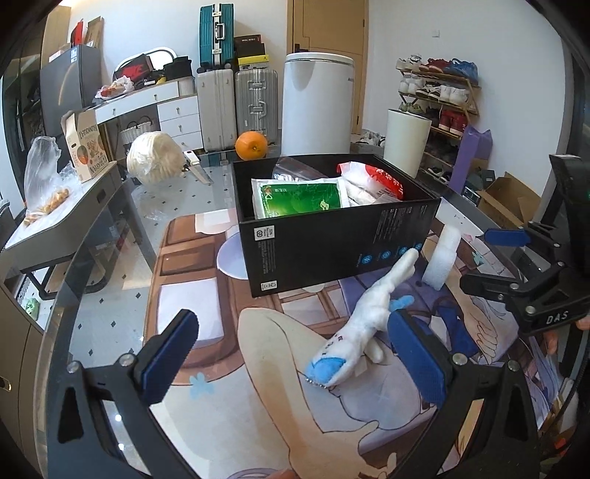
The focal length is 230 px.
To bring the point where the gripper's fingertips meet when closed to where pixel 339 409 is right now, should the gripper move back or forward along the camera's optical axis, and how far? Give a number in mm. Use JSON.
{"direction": "back", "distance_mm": 18}

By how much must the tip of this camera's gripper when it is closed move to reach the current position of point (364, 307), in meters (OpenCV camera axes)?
(0.046, 0.006, 0.007)

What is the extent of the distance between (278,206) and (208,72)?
1.804m

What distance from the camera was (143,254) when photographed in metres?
0.221

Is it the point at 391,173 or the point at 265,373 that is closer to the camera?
the point at 265,373

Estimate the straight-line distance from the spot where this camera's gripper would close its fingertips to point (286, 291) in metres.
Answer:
0.056

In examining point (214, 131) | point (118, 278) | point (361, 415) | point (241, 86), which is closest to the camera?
point (361, 415)

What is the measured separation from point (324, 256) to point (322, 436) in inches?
5.04

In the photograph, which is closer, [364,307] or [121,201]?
[364,307]

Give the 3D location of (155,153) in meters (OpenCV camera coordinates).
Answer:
(-0.244, -0.161, 0.323)

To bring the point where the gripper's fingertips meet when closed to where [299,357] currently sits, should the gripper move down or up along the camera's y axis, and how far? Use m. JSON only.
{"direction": "down", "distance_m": 0.043}

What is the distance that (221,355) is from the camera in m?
0.140

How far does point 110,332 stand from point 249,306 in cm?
13.7

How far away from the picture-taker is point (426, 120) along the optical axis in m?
0.289

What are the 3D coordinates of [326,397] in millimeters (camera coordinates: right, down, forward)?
(21, 97, 119)

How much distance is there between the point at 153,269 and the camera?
201mm

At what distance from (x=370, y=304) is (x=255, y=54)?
205.6 centimetres

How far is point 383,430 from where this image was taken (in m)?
0.098

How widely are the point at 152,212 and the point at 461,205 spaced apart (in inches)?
20.54

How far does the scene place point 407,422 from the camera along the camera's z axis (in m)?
0.099

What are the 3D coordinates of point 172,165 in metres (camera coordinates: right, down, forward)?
(-0.227, -0.148, 0.362)

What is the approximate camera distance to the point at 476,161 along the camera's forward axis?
101.2 cm

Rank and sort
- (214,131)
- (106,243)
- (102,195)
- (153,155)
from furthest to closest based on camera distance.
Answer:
(214,131) → (102,195) → (153,155) → (106,243)

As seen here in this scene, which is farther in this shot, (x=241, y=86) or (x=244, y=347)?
(x=241, y=86)

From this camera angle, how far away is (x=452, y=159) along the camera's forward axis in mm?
1218

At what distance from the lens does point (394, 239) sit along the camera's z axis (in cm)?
18.4

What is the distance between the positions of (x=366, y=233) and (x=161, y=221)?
257mm
